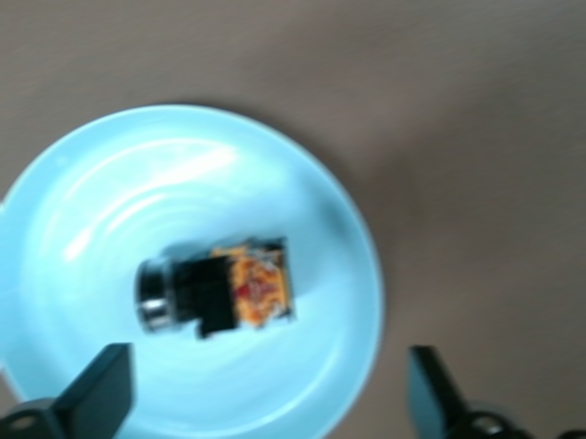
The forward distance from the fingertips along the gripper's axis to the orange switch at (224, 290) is 40 millimeters.
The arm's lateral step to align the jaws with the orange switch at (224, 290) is 23 millimeters to the left.
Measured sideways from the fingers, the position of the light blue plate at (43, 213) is 110 millimeters to the left.
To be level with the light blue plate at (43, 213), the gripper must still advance 57 millimeters.
